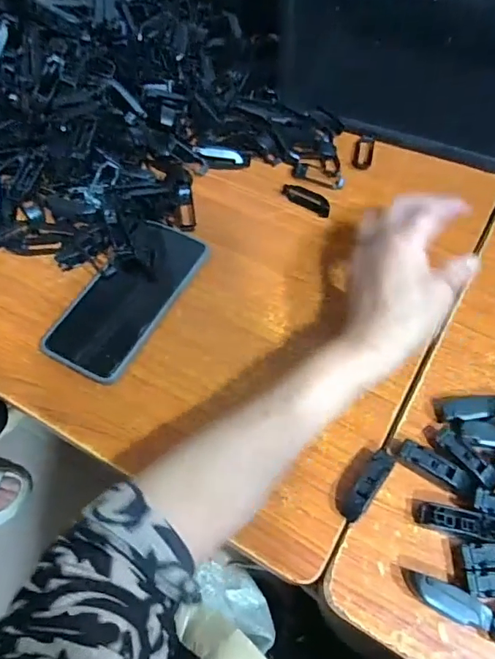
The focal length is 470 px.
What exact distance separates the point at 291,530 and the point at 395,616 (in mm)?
86

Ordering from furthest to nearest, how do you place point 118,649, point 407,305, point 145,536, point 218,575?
point 218,575 → point 407,305 → point 145,536 → point 118,649

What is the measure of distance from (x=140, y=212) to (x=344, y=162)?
0.229 m

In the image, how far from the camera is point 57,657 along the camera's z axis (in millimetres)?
193

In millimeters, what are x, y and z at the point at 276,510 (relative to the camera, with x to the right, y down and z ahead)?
(22, 133, 343)

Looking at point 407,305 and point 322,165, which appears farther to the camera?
point 322,165

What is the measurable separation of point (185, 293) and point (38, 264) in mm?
151

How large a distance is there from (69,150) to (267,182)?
0.202 meters

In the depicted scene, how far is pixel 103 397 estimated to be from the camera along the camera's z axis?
38.9cm

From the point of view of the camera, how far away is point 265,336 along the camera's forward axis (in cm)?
41.7

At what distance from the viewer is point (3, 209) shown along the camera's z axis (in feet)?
1.592

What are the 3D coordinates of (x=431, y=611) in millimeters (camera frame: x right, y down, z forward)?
(123, 189, 305)

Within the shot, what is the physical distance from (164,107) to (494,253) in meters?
0.371

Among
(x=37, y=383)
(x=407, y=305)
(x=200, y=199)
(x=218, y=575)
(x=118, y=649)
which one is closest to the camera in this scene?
(x=118, y=649)

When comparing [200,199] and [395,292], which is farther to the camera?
[200,199]

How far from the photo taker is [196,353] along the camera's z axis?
0.410 metres

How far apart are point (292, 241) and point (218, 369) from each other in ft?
0.523

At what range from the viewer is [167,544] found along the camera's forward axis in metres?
0.270

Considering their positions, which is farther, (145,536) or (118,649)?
(145,536)

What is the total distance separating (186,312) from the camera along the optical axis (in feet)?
1.417

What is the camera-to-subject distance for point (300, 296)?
44.0 cm

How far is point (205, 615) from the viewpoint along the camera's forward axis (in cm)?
36.4

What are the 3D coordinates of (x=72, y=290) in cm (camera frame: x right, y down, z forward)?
(-16.4, -3.6, 44.9)
